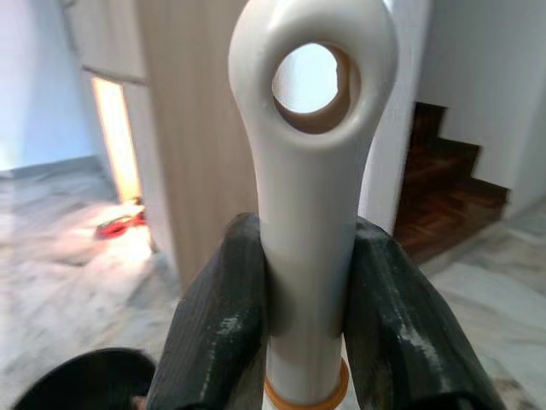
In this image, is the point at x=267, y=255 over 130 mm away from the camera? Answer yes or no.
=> no
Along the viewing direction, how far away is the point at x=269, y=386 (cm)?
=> 9.5 cm
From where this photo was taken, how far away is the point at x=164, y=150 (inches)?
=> 40.2 in
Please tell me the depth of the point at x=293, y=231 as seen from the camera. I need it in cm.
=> 6.7 cm
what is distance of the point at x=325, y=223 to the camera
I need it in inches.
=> 2.6 in
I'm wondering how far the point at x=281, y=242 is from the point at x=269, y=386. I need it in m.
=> 0.050 m
